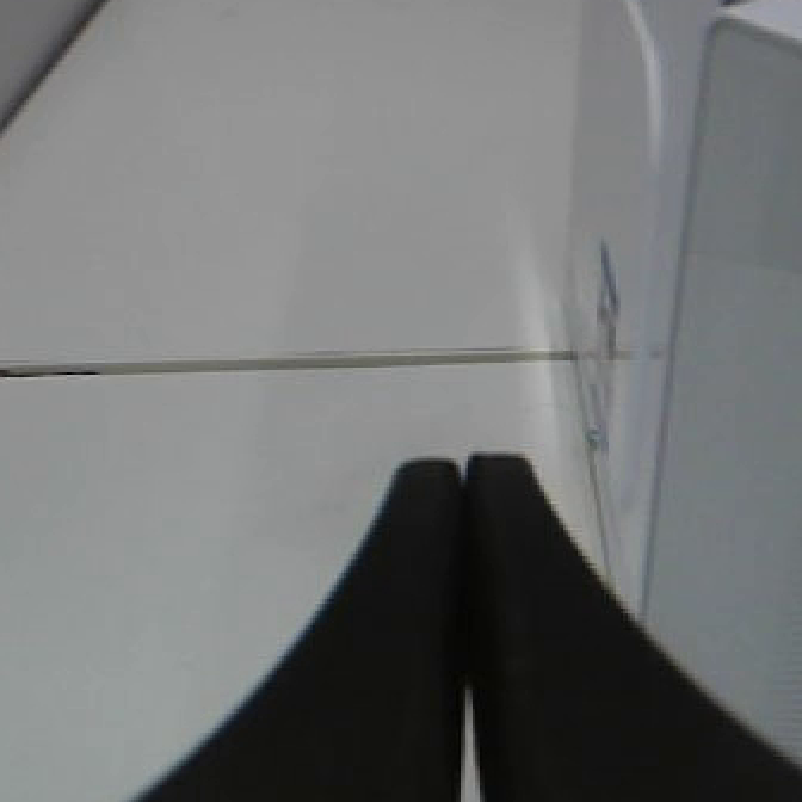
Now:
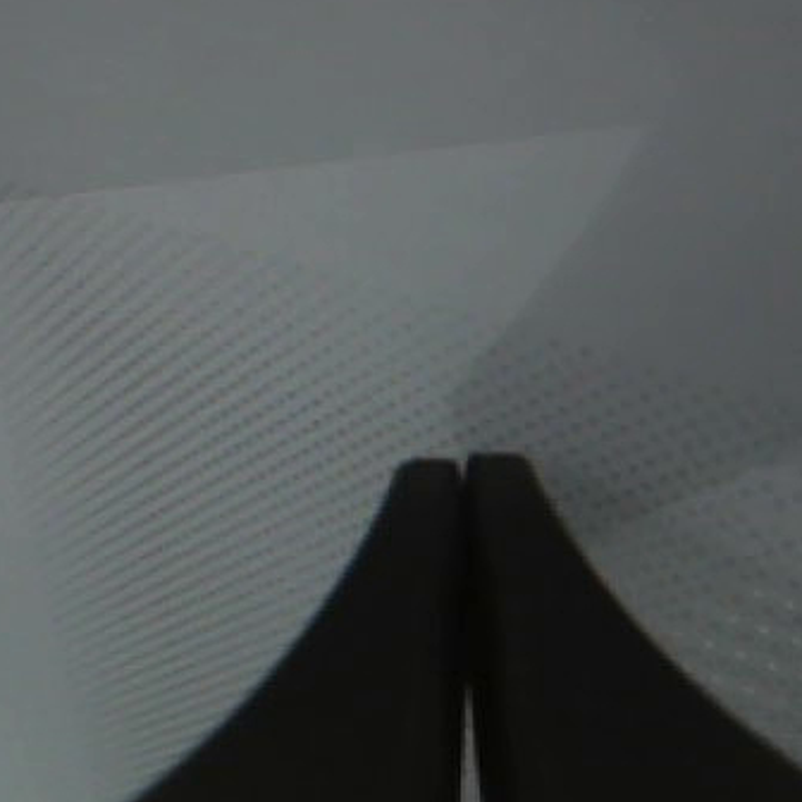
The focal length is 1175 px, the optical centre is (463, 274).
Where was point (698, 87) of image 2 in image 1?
out of view
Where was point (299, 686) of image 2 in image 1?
on the gripper
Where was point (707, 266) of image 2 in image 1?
out of view
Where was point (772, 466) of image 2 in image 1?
out of view
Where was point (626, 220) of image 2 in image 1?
out of view
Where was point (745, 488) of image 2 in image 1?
out of view
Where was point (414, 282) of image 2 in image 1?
out of view
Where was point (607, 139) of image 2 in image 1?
out of view
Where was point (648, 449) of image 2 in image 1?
out of view
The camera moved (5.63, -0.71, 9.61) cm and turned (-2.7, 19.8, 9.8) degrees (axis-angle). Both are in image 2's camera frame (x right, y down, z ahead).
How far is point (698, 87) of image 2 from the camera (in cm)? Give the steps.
Match in image 1: out of view, so can't triangulate
Depth ~ 9.8 cm
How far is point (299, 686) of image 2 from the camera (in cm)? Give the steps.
Match in image 1: it moves with the camera, so can't triangulate
Depth ~ 7.9 cm
